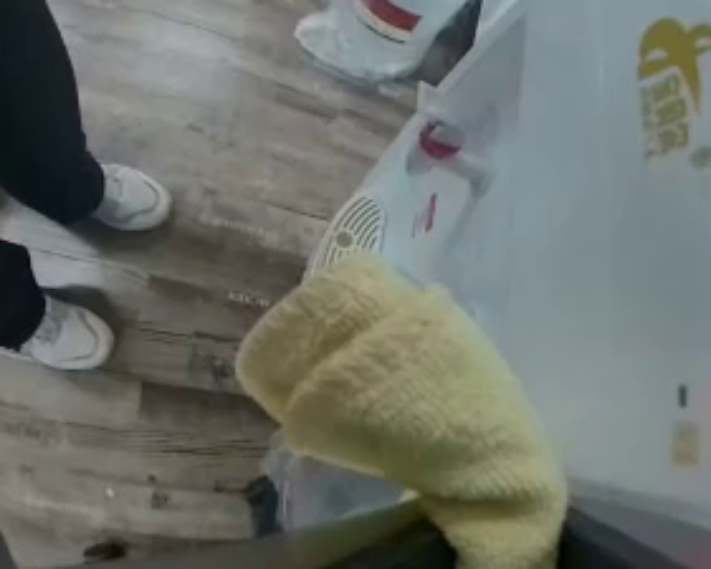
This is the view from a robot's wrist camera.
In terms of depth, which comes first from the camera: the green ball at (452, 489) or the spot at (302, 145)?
Can't see any green ball.
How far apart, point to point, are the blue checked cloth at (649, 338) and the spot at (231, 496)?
Not in this picture.
How far off is the spot at (484, 18) from whoever took this picture?
99.8 cm.
Please tell me the depth of the spot at (651, 36) as seen from the camera.
8.6 cm.
Depth of the yellow cloth at (433, 458) from the viewer?
7.8 cm.
